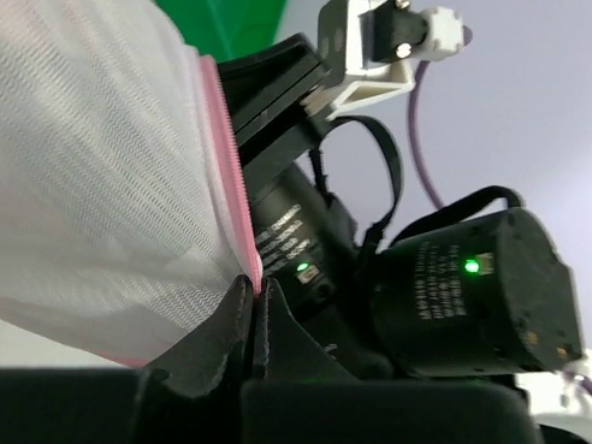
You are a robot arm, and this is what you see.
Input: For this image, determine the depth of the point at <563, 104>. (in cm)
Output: I'd estimate 69.3 centimetres.
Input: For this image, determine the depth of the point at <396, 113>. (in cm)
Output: I'd estimate 75.6 centimetres.
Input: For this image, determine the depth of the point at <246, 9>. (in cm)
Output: I'd estimate 68.4 centimetres.
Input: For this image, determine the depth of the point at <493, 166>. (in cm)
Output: I'd estimate 73.0 centimetres.
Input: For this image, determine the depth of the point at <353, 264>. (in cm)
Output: I'd estimate 20.3 centimetres.
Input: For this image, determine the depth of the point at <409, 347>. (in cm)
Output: I'd estimate 17.2 centimetres.
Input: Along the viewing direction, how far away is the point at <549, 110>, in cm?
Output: Roughly 69.9 centimetres.
